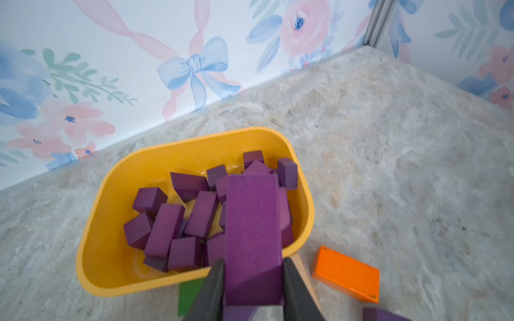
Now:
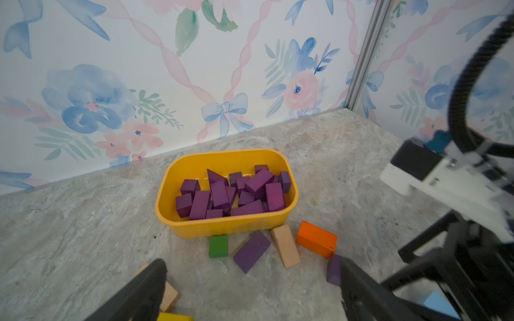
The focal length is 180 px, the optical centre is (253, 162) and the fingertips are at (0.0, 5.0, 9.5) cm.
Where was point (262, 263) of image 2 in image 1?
[262, 318]
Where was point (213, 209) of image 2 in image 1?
[183, 238]
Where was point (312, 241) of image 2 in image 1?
[339, 284]
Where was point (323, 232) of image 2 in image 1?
[356, 266]
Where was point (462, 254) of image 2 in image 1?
out of view
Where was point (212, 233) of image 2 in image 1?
[183, 281]
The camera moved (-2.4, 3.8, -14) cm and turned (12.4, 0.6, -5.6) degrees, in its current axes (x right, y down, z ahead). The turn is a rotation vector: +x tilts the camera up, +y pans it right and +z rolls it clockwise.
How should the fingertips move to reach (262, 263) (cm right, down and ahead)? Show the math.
Same point in image 1: (262, 318)
Lens distortion: small
With the camera's turn undone = (262, 318) rotated by (-12.4, -0.6, 5.6) degrees = (241, 404)
Parallax in y = 404 - 263 = 141 px
Pixels from centre = 404 - 162 = 242 px
Depth = (focal length * move down - pixels from centre * move ahead) / parallax = (180 * 3.8 - 242 * (-14)) / 141 = (684 - (-3388)) / 141 = 4072 / 141 = 28.9 cm
Right of the camera ~ 1.4 cm
Down from the camera ~ 15.1 cm
From the fingertips = (right, down, depth) - fingertips = (1.4, 15.1, 28.9) - (0.0, 5.0, 9.5) = (1.4, 10.1, 19.4) cm
Is that point where the fingertips would close? no
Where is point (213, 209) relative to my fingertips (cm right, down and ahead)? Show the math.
Same point in image 1: (183, 238)
Lens distortion: small
With the camera's turn undone = (183, 238) rotated by (-12.4, -0.6, 5.6) degrees = (162, 281)
Parallax in y = 281 - 209 = 72 px
Pixels from centre = 281 - 162 = 119 px
Depth = (focal length * move down - pixels from centre * move ahead) / parallax = (180 * 3.8 - 119 * (-14)) / 72 = (684 - (-1666)) / 72 = 2350 / 72 = 32.6 cm
Right of the camera ~ -7.2 cm
Down from the camera ~ 7.9 cm
From the fingertips = (right, down, depth) - fingertips = (-7.2, 7.9, 32.6) - (0.0, 5.0, 9.5) = (-7.2, 2.9, 23.1) cm
Is that point where the fingertips would close? no
